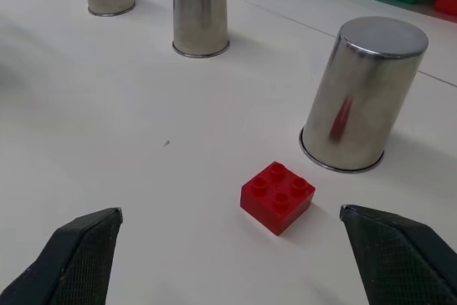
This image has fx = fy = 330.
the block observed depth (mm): 190
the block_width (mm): 36
